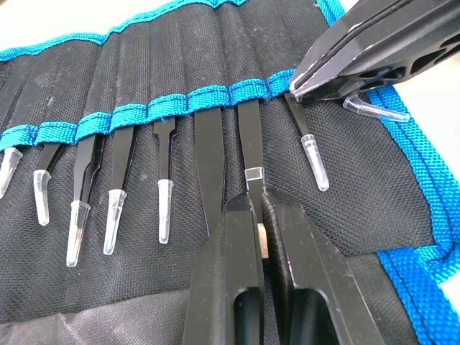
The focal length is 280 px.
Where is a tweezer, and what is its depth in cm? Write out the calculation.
Position in the image: (90, 147)
Edge pixels: (71, 266), (92, 135)
Size in the image = sqrt((92 - 71)^2 + (266 - 135)^2) = 133 px
Real size ≈ 5.7 cm
Distance = focal length * real size / size in the image = 280 * 5.7 / 133 = 12.0 cm
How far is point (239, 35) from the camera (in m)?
0.147
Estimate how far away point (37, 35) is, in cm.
18.5
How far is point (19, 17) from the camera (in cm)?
19.9
